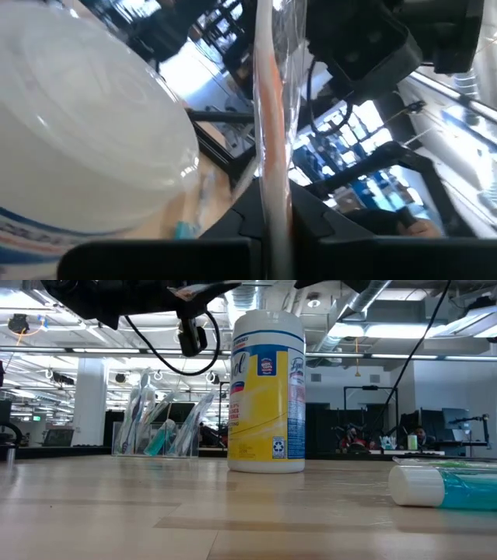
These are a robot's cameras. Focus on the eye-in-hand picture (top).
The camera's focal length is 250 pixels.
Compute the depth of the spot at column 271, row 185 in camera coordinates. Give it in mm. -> Roughly 79 mm from the viewpoint.
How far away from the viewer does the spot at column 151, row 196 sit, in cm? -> I'd estimate 10.5 cm.
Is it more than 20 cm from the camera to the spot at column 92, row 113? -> No
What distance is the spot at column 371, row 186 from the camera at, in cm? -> Maybe 480.6 cm.
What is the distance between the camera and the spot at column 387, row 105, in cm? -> I'd estimate 479.0 cm.
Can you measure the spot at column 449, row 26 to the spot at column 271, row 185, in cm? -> Roughly 22.4 cm in a straight line.
